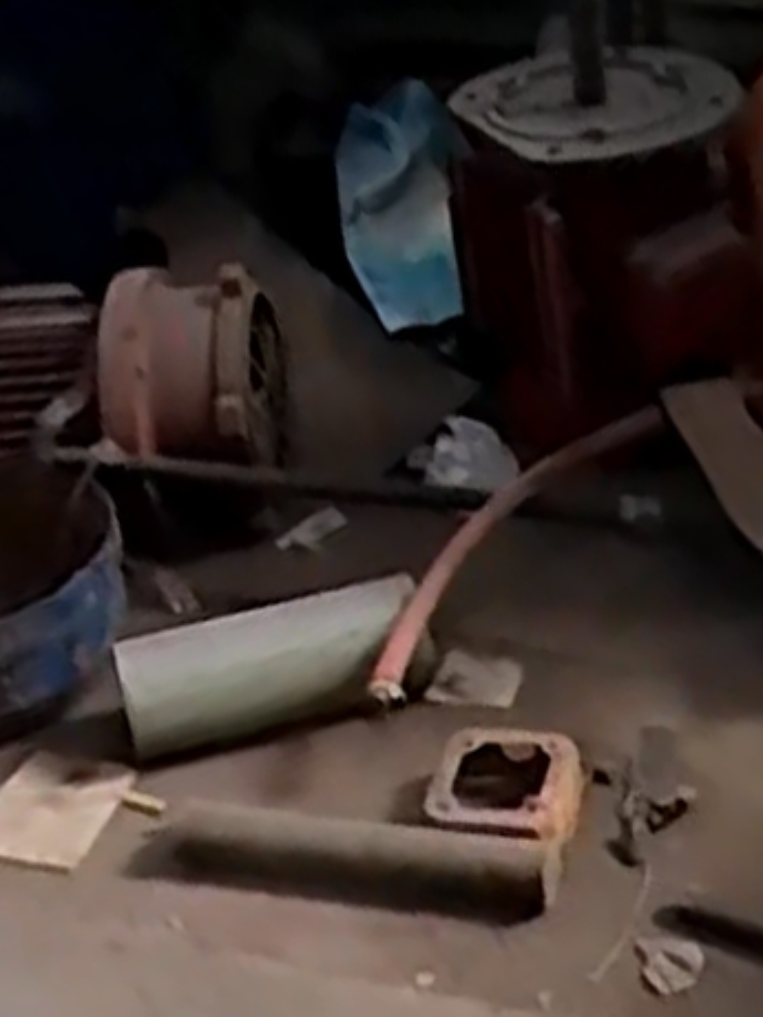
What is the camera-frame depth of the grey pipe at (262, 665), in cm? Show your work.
Opposite edges: (114, 662), (413, 589)
True size parallel to the image plane ≈ 23.2 cm
Size in the image = √((413 − 114)² + (662 − 589)²) = 308 px
Focal length ≈ 1700 px
Distance = focal length × true size / size in the image = 1700 × 23.2 / 308 = 128.1 cm
